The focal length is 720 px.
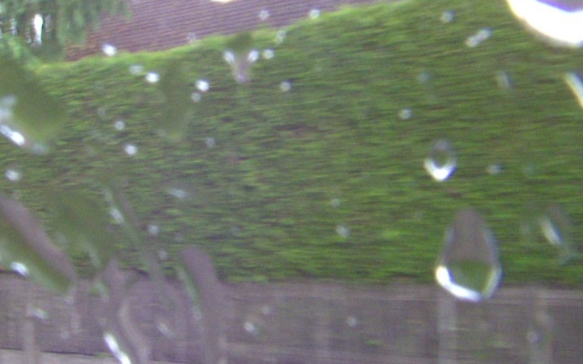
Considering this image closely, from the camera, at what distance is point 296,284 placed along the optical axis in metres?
4.42

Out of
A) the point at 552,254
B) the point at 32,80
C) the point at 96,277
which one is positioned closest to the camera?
the point at 552,254

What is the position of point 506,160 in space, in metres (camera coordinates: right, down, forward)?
(1.09, -0.09, 3.99)

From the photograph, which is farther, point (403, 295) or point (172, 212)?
point (172, 212)

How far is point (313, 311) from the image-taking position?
439cm

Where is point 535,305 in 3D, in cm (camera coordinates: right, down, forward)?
(125, 63, 396)

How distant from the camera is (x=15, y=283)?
207 inches

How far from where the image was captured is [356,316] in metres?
4.28

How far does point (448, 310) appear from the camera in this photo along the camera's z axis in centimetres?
406

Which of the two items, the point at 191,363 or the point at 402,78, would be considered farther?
the point at 191,363

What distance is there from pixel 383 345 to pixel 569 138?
1.41 m

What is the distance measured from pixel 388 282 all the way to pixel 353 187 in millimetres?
554

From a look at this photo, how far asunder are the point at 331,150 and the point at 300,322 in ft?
3.34

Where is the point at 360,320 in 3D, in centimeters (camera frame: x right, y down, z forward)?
(39, 79, 427)

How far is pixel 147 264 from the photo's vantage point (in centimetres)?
473

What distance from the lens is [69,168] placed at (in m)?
4.98

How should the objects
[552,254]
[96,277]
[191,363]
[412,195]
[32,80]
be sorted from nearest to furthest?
[552,254]
[412,195]
[191,363]
[96,277]
[32,80]

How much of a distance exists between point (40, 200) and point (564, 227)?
11.1ft

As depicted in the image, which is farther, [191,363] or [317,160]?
[191,363]

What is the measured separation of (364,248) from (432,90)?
2.99 ft

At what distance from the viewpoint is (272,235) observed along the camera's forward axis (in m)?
4.41

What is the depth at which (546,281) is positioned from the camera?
154 inches

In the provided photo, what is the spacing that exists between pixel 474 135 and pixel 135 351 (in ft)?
8.32
